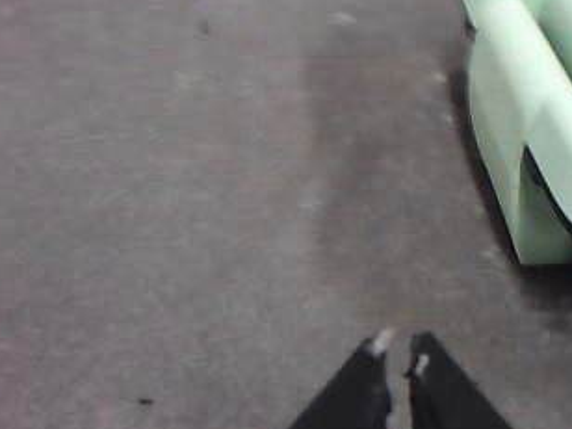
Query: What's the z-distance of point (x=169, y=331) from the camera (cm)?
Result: ~28.6 centimeters
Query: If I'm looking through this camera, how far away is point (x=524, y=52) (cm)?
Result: ~28.6 centimeters
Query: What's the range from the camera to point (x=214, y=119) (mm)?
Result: ~386 millimeters
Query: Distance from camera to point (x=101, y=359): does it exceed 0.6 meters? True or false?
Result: false
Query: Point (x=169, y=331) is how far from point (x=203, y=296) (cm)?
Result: ~1.8 centimeters
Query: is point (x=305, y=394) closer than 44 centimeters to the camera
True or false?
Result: true
